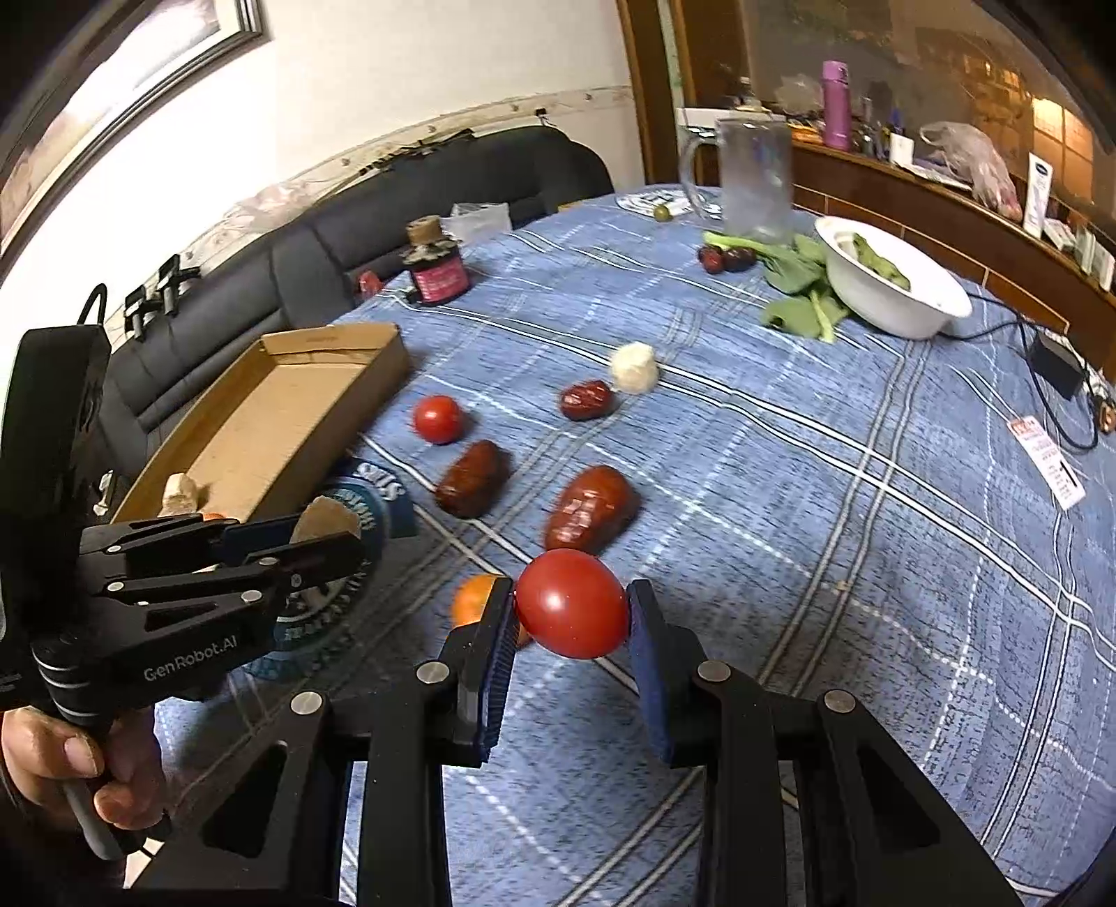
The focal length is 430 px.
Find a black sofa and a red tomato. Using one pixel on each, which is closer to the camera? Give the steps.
Black sofa: at (391, 210), depth ≈ 94.4 cm
Red tomato: at (572, 604), depth ≈ 10.4 cm
Comparison: 10.4 < 94.4
Answer: red tomato
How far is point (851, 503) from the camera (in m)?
0.18
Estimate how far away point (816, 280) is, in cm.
29.5
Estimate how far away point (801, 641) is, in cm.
14.8
